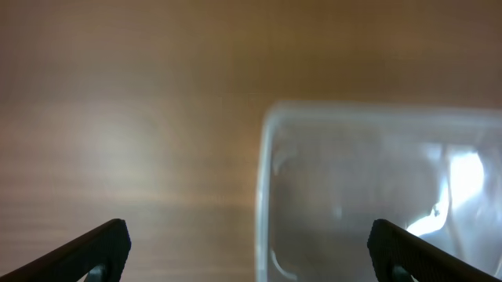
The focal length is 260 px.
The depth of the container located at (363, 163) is 28.9 centimeters.
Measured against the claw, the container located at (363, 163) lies right.
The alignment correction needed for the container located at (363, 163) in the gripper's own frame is 12.8 centimeters to the right and 7.7 centimeters down.
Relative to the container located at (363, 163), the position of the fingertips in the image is lower.
